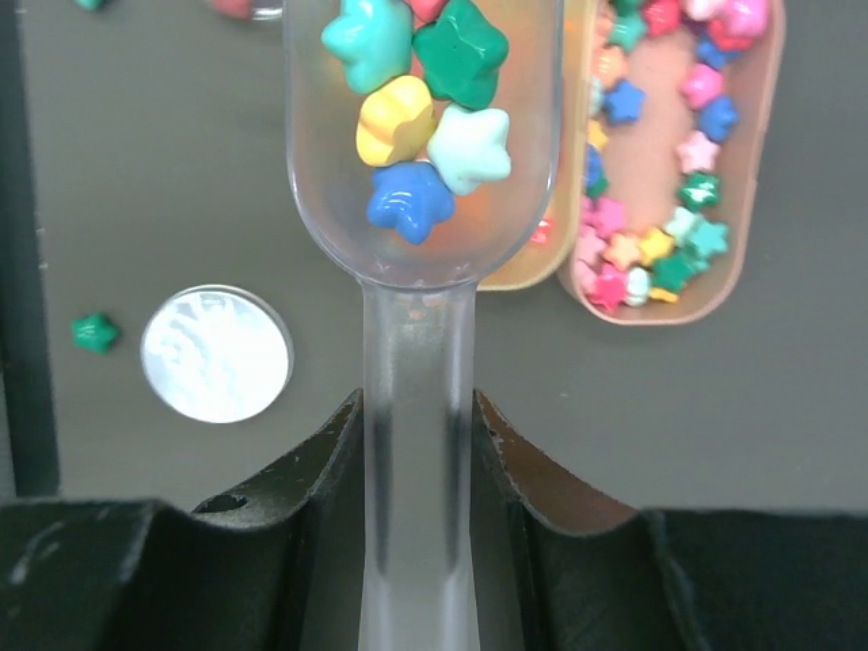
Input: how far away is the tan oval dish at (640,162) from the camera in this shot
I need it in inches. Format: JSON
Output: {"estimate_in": 13}
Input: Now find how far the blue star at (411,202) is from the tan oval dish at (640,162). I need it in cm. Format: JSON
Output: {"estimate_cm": 26}
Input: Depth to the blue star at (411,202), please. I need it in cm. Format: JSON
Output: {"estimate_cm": 10}
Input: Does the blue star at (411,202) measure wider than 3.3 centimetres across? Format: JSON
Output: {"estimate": false}
